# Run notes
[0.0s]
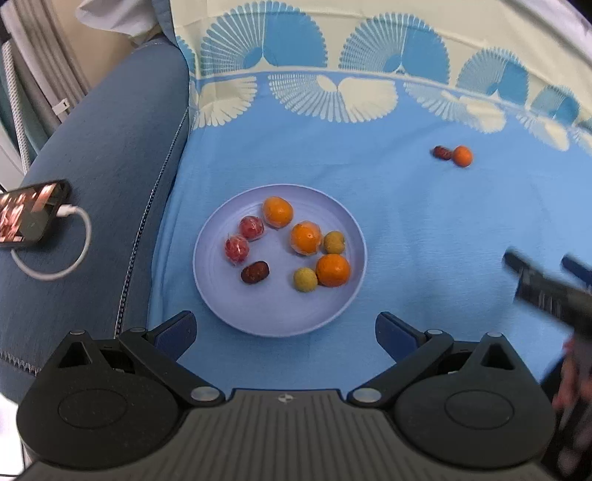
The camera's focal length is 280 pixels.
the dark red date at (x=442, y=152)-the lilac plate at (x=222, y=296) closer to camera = lilac plate
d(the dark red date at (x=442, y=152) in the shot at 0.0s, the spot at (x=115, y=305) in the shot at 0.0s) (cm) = 52.0
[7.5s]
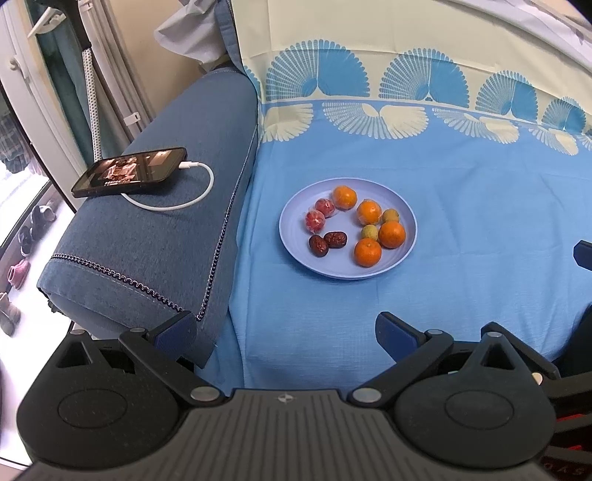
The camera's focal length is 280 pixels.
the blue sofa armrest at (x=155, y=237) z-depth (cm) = 25.9
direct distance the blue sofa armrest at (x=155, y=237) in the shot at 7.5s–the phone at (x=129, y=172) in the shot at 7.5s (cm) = 10.3
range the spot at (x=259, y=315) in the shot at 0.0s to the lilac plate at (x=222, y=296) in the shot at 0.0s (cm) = 4.8
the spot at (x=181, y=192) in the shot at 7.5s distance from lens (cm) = 30.1
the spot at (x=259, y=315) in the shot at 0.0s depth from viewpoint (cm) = 29.4
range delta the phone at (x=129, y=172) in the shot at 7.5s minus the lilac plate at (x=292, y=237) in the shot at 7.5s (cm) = -11.0
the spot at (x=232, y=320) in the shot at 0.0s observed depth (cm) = 27.9
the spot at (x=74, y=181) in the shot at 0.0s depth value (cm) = 22.8
